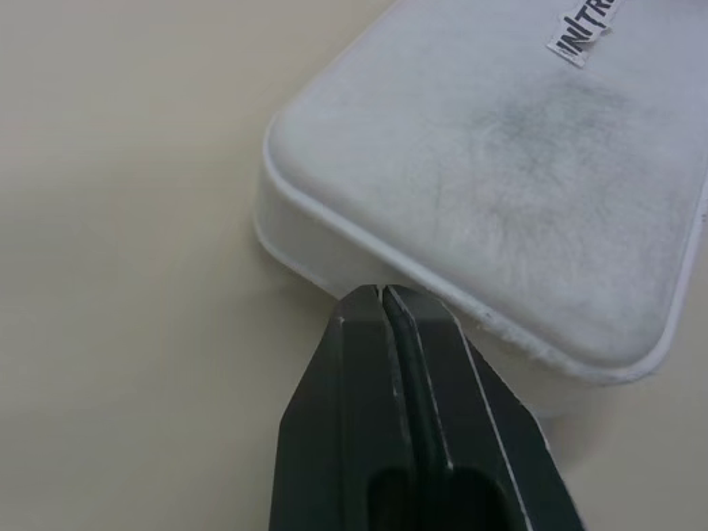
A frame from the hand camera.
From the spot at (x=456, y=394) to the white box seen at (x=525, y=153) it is 6.7 centimeters.
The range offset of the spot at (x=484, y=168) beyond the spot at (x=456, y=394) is 4.5 centimeters.
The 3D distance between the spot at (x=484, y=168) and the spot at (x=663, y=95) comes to 6.2 centimeters.
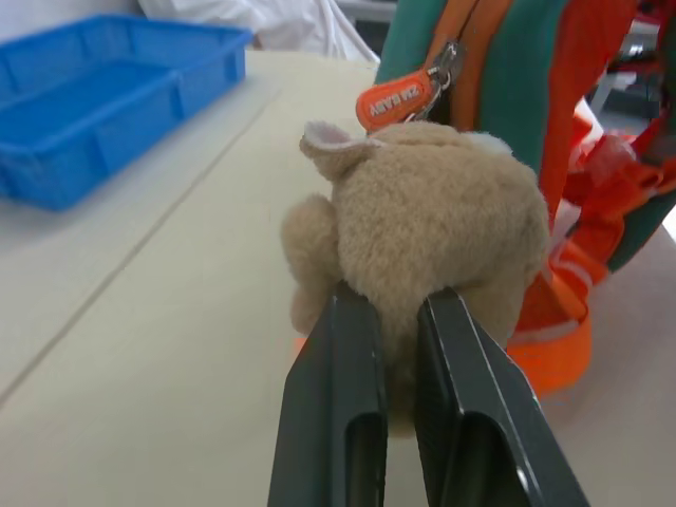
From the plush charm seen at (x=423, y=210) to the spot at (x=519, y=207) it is 2.4 centimeters.
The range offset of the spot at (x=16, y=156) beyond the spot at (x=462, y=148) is 20.7 centimeters.
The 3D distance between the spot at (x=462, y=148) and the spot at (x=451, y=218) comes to 2.0 centimeters.
